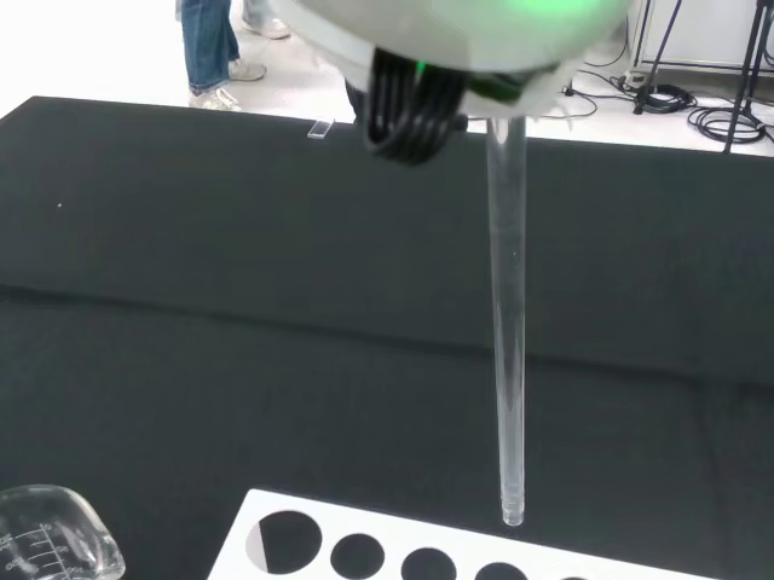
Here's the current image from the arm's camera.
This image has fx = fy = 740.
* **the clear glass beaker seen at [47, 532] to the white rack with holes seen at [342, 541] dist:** 0.13 m
